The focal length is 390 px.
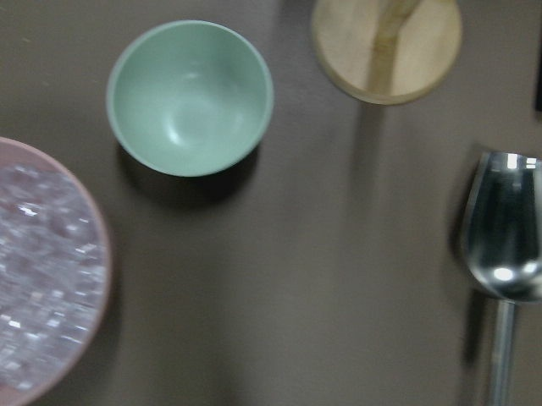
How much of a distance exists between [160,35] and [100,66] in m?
0.088

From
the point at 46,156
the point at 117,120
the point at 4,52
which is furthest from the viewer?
the point at 4,52

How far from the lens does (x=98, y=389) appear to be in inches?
13.89

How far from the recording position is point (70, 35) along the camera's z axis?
384mm

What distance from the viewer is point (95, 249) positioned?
1.002 ft

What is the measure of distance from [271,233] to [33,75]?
277 mm

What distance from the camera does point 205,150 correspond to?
371 mm

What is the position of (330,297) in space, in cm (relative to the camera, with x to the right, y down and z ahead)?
(5.5, 9.0, 37.0)

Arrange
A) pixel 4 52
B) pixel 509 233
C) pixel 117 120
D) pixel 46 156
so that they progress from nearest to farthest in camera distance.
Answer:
pixel 46 156 → pixel 117 120 → pixel 509 233 → pixel 4 52

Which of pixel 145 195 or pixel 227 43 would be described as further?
pixel 145 195

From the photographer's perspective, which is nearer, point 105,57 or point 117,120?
point 117,120

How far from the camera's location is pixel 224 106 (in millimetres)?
375

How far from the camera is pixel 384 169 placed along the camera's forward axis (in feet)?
1.257

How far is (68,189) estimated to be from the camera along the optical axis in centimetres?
29.6

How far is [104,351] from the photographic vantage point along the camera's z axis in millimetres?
356

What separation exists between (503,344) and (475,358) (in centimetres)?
5.3

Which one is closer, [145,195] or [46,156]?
[46,156]

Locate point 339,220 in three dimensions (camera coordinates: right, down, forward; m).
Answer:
(0.065, 0.018, 0.377)

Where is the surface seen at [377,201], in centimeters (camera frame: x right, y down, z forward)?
(10.2, 0.0, 38.0)

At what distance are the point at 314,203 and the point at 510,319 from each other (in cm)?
19.4

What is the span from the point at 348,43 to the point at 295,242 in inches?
7.93

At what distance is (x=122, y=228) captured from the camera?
0.368m

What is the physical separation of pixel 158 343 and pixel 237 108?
0.755ft
